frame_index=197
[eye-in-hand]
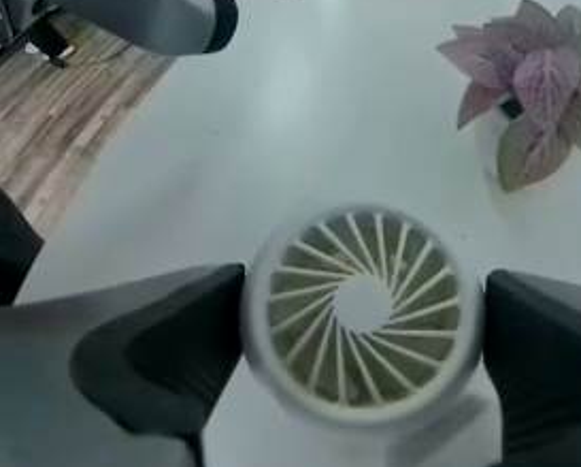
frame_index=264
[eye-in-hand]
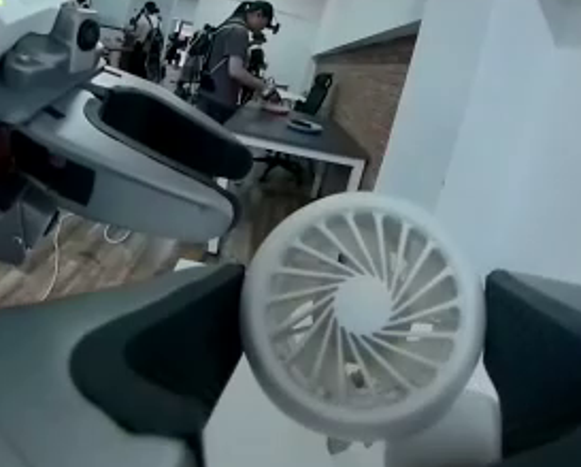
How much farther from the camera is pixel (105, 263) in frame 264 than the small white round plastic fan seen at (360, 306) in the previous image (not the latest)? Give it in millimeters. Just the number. 1690
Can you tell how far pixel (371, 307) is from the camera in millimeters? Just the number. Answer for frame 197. 84
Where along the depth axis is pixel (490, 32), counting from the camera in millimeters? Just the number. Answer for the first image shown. 89
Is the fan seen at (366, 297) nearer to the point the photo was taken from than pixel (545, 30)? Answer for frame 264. yes
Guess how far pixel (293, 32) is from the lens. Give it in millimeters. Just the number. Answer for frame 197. 232
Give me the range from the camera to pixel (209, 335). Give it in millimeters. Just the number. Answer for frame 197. 83
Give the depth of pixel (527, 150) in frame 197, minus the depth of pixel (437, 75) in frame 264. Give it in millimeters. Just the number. -605
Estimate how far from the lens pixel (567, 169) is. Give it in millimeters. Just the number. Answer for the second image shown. 478
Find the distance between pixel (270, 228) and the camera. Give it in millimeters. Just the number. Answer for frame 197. 155
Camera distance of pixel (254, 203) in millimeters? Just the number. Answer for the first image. 163
